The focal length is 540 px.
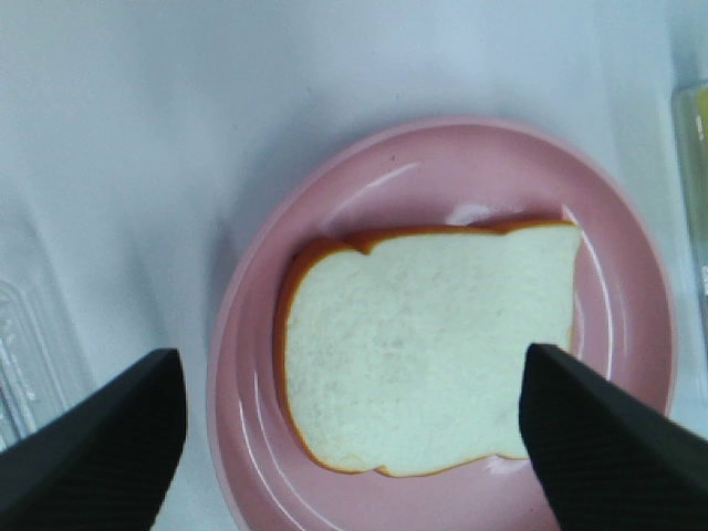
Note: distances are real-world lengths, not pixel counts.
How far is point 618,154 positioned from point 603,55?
4.8cm

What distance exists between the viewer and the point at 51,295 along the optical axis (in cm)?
20.7

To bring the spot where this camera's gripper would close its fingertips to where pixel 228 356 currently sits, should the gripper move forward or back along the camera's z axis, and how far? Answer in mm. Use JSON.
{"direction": "forward", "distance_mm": 87}

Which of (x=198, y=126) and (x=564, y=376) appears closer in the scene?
(x=564, y=376)

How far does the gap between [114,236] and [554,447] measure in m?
0.172

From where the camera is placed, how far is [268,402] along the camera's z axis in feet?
0.737

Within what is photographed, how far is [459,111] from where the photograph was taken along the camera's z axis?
24.6cm

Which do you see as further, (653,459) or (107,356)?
(107,356)

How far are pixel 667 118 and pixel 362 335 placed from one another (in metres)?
0.194

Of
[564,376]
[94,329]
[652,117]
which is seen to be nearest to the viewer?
[564,376]

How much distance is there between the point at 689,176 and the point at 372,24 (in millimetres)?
182

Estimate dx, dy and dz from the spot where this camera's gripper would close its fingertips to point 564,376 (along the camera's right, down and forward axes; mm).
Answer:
(39, -7, -20)

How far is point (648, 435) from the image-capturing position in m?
0.082

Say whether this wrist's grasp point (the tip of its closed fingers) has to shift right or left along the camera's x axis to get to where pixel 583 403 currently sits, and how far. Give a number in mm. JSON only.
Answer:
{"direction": "right", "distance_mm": 40}

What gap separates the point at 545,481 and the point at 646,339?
0.579 ft

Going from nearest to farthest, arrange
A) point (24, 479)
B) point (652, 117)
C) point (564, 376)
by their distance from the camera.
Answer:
1. point (24, 479)
2. point (564, 376)
3. point (652, 117)

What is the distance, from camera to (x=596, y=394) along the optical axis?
0.310 feet

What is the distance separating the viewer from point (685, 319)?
0.294 meters

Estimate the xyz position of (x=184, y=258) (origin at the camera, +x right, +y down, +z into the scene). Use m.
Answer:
(-0.067, 0.007, 0.219)

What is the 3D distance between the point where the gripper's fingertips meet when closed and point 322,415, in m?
0.102

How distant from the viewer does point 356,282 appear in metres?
0.214

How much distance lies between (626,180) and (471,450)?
0.153 meters

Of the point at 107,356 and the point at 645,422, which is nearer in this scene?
the point at 645,422

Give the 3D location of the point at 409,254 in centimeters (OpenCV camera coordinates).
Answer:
(2.3, 0.5, 21.8)

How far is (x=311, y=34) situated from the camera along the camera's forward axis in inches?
8.80

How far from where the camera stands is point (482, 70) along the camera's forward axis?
247 millimetres

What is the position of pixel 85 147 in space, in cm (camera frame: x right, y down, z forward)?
(-9.9, -3.5, 20.5)
